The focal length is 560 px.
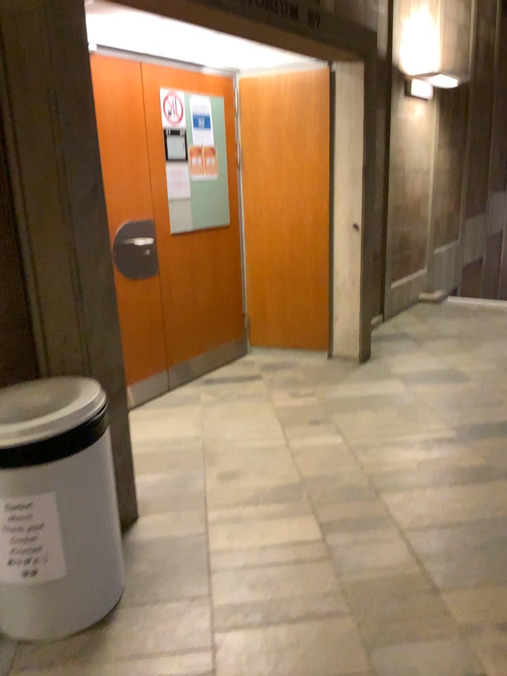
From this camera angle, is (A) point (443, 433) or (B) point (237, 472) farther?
(A) point (443, 433)

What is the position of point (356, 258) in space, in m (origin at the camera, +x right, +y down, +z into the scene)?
(0.76, -0.52, 4.11)

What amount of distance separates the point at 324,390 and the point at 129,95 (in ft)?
7.30

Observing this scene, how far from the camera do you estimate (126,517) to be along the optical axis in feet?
7.68

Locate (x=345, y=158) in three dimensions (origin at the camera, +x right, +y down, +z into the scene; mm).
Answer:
(645, -1186, 3879)

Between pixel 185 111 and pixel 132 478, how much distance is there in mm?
2428

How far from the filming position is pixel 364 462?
9.39 ft

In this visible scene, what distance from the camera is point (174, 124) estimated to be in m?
3.60

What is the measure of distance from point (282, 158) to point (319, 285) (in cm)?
96

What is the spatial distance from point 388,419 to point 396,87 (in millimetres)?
3074

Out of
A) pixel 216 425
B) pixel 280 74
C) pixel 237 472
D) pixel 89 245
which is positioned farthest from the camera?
pixel 280 74

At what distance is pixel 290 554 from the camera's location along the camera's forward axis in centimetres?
216

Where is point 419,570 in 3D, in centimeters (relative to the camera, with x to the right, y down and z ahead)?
(61, 87, 204)

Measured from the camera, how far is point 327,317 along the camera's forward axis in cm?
423

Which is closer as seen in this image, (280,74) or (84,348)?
(84,348)

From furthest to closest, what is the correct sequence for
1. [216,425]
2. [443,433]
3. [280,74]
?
[280,74]
[216,425]
[443,433]

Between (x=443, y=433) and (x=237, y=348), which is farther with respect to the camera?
(x=237, y=348)

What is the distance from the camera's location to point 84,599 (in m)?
1.78

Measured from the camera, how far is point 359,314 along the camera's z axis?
4.26m

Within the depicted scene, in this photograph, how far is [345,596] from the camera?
1.93m

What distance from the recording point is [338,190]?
12.9 ft

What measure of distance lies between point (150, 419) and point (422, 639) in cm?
213

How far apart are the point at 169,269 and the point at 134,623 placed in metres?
2.31
